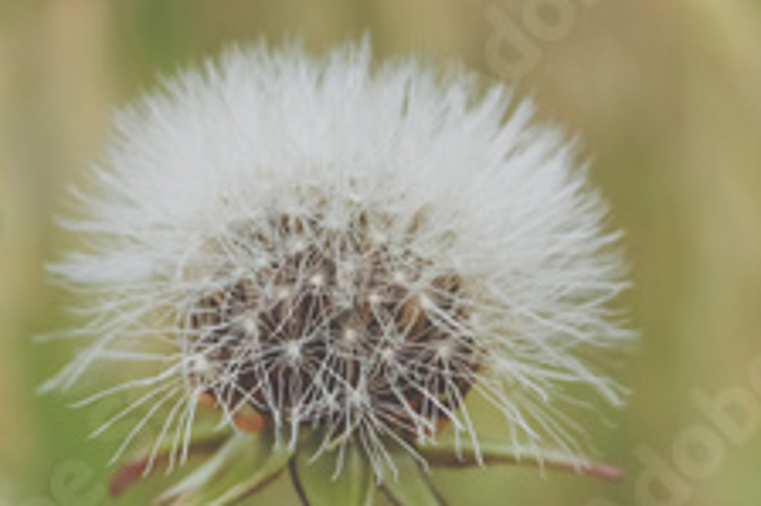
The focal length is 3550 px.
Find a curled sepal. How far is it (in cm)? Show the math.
Position in the image: (514, 456)
Edges: (419, 449), (623, 473)
Span in the image = √((623 - 419)² + (473 - 449)²) = 205 px
Real span ≈ 1.5 cm
Distance = focal length · real span / span in the image = 3550 · 1.5 / 205 = 26.0 cm
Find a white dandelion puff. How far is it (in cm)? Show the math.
Position in the image: (341, 280)
Edges: (76, 253), (613, 307)
Span in the image = √((613 - 76)² + (307 - 253)²) = 540 px
Real span ≈ 4.1 cm
Distance = focal length · real span / span in the image = 3550 · 4.1 / 540 = 27.0 cm
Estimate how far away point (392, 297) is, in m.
0.266
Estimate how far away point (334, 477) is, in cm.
25.7
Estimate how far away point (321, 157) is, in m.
0.273
